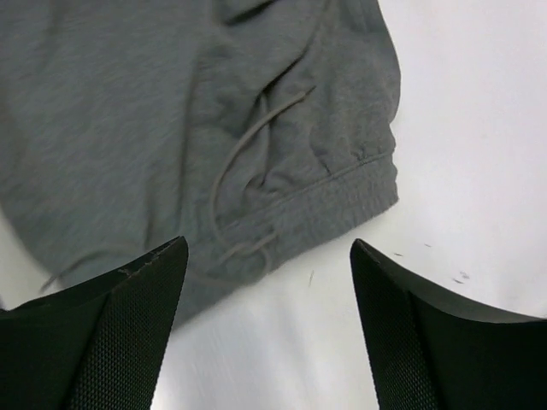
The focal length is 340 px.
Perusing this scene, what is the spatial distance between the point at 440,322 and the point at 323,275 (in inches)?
10.66

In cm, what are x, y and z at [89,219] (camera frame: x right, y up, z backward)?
(-15.4, -1.4, -26.6)

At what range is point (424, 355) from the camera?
2.84 inches

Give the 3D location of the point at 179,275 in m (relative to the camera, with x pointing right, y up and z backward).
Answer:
(-0.043, -0.031, -0.141)

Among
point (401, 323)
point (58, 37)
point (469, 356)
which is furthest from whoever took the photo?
point (58, 37)

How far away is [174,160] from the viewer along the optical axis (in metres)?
0.276

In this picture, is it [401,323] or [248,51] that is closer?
[401,323]

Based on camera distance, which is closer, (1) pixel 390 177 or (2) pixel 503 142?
(1) pixel 390 177

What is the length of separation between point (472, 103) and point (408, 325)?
36.6cm

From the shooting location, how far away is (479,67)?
36.9cm

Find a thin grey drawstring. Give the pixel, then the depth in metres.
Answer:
[243,142], 0.273 metres

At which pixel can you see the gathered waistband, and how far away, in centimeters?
(342,192), 28.6 centimeters

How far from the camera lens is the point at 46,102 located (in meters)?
0.261

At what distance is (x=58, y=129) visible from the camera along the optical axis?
0.264m

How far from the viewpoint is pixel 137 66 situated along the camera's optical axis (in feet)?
0.908

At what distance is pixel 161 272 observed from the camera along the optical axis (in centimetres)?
11.9

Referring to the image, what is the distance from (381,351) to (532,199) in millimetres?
395

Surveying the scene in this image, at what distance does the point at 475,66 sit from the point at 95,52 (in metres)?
0.381

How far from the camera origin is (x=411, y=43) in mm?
347
